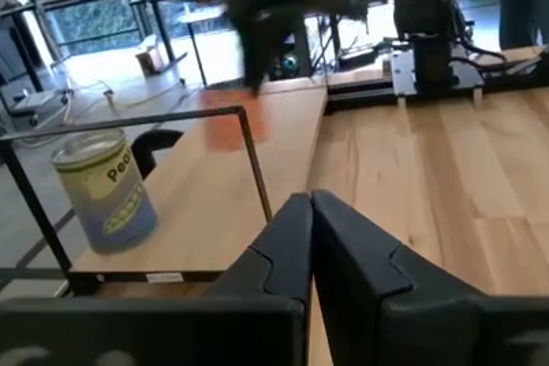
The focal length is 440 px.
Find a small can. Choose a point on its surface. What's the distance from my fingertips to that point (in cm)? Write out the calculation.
Where the fingertips would meet: at (307, 210), depth ≈ 11.0 cm
Small can: at (93, 161), depth ≈ 37.4 cm
Forward = object depth - fingertip depth = 37.4 - 11.0 = 26.4 cm
Right of the fingertips ≈ -15.7 cm
Down from the fingertips ≈ 0.6 cm
Distance = √(forward² + right² + down²) = √(26.4² + (-15.7)² + 0.6²) = 30.7 cm
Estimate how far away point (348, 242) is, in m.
0.076
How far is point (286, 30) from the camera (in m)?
0.377
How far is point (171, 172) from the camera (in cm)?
53.1
